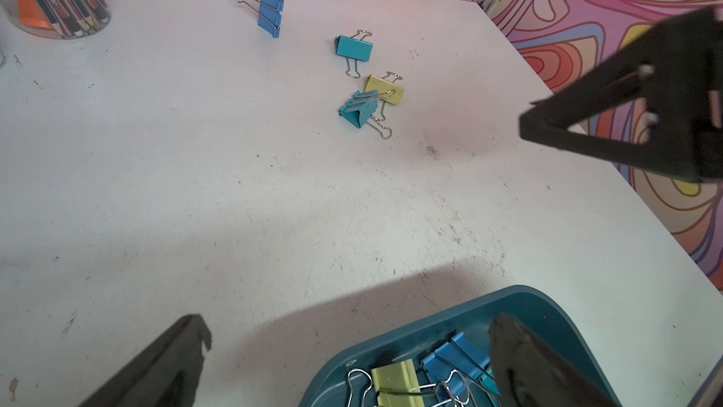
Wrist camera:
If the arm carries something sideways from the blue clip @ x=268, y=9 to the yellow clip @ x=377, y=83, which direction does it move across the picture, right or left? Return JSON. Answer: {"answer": "right"}
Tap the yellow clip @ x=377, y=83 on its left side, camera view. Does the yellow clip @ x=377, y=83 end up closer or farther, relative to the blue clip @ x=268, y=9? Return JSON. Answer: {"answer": "farther"}
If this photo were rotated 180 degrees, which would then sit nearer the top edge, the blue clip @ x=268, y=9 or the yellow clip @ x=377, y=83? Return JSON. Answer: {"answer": "the yellow clip"}
